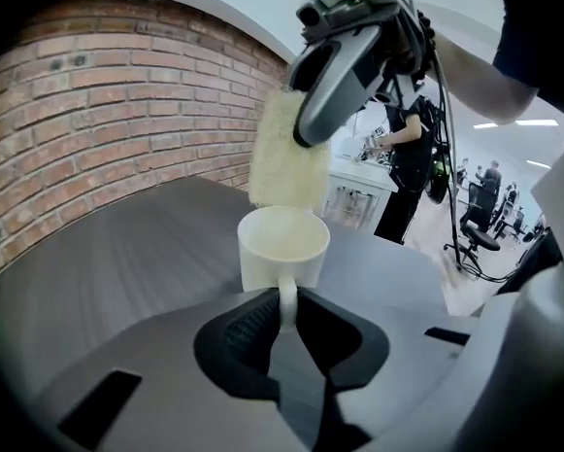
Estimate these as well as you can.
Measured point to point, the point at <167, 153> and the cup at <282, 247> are 600 millimeters apart.
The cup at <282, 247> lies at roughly 151 millimeters from the camera.
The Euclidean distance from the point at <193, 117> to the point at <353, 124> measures 3689 millimeters.
